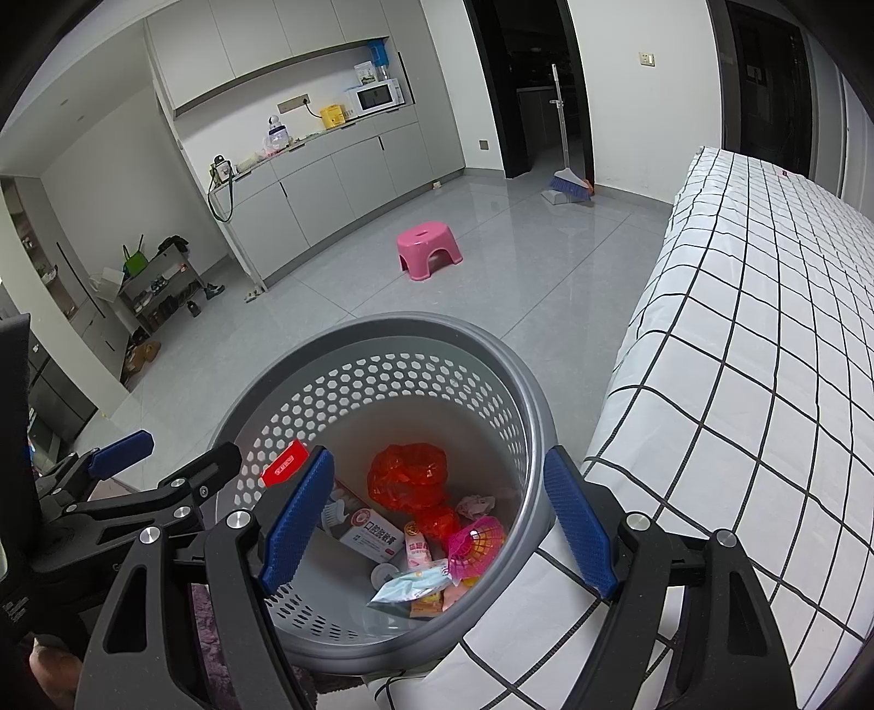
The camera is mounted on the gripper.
**Question:** From this photo, how wide is the red plastic bag at (408, 477)?
Options: 32.6 centimeters | 8.6 centimeters | 20.9 centimeters | 13.4 centimeters
**Answer:** 8.6 centimeters

**Question:** I'd like the distance from the camera to the red plastic bag at (408, 477).
Options: 33.8 centimeters | 18.8 centimeters | 10.5 centimeters
**Answer:** 33.8 centimeters

